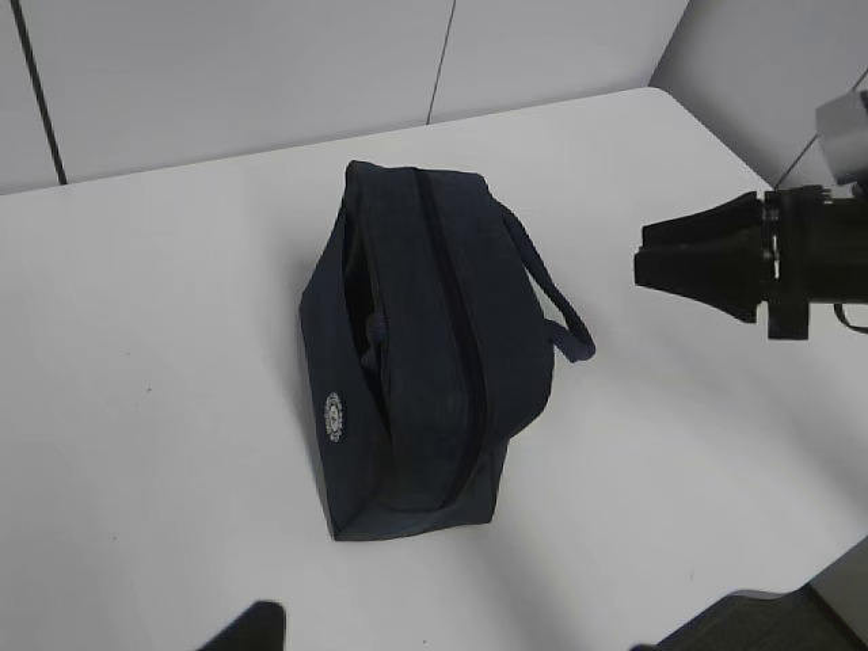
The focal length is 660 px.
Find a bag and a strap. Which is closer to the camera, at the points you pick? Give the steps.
Bag: at (429, 338), depth ~ 39.3 cm
Strap: at (574, 342), depth ~ 44.6 cm
Comparison: 39.3 < 44.6
Closer to the camera: bag
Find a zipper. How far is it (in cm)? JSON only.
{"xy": [468, 351], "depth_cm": 39.6}
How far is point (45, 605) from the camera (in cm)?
41.6
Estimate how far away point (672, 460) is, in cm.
57.6
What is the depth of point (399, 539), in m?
0.487
